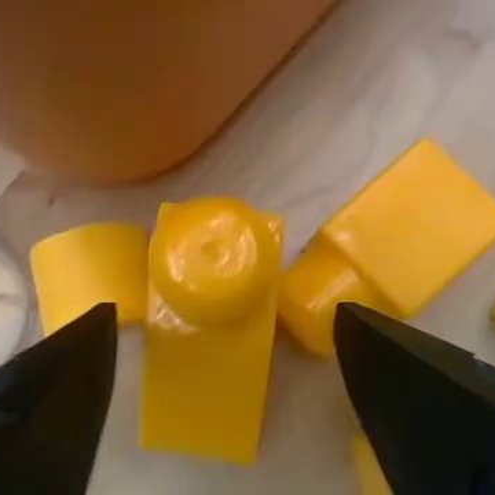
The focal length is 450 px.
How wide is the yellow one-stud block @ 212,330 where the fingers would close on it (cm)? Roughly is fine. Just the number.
3
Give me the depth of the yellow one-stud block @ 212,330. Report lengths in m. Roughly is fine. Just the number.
0.10
